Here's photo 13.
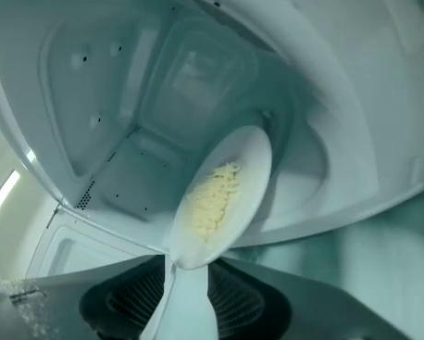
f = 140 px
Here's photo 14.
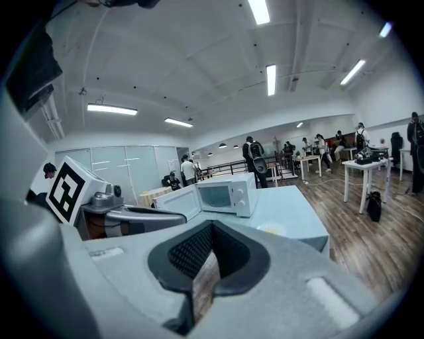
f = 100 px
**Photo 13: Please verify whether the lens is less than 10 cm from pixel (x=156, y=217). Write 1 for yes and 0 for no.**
0

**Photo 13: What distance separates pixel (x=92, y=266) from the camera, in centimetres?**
13.8 cm.

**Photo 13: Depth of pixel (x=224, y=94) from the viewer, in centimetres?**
23.4 cm.

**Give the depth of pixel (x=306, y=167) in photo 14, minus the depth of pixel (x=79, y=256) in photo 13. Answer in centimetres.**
331.9 cm.

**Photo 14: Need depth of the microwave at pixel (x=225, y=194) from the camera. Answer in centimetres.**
93.5 cm.

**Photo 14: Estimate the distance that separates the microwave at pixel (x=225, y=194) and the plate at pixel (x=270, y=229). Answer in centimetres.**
54.0 cm.

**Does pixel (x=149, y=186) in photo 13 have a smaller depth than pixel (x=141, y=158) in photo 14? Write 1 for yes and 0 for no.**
1

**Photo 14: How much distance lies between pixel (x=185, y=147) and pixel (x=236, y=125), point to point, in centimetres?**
268.9 cm.

